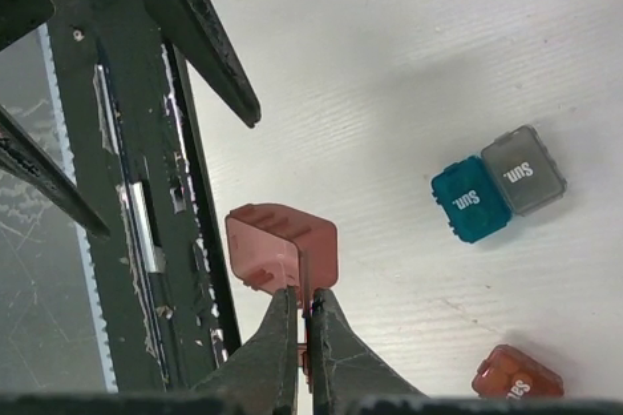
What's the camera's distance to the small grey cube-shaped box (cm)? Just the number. 25.1
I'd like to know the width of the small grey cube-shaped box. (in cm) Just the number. 2.8
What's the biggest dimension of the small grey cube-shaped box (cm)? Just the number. 3.9
